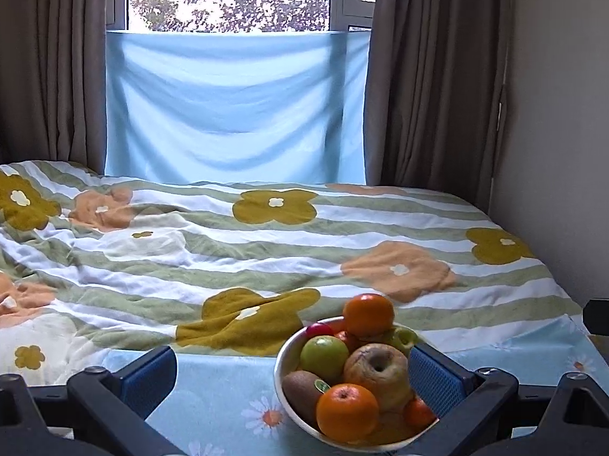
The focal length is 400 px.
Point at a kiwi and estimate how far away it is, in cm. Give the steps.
Location: (299, 385)
Edges: (297, 414), (307, 371)
Apparent size = √((307 - 297)² + (414 - 371)²) = 44 px
Real size ≈ 4.4 cm
Distance = focal length × real size / apparent size = 400 × 4.4 / 44 = 40.0 cm
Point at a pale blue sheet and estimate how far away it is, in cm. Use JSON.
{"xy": [198, 107], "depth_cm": 151.9}
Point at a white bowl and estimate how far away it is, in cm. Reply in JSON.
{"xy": [291, 351], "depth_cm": 44.3}
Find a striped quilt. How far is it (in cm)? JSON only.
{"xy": [40, 268], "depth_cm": 92.0}
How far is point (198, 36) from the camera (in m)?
1.375
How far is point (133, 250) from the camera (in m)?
1.018
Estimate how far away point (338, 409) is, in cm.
32.8
